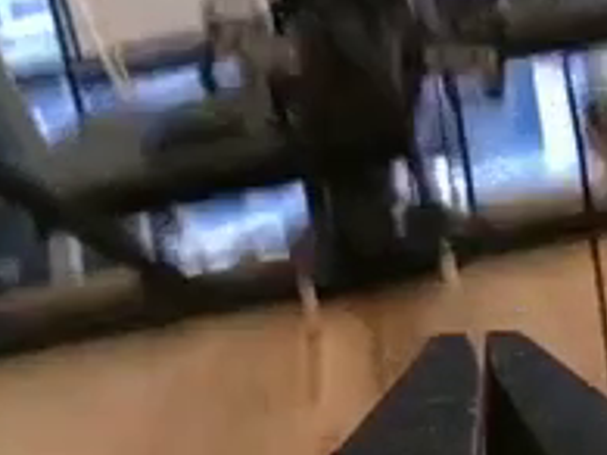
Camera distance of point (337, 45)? 56.1cm
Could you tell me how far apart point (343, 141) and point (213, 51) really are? 18.4cm
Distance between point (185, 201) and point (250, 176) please 7.8cm
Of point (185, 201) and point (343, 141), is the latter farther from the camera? nope
